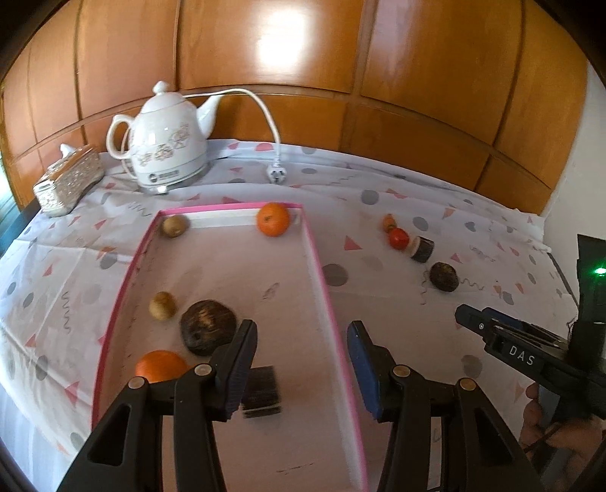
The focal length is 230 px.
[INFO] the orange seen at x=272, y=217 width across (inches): 1.5
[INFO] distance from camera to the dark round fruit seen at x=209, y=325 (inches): 6.3
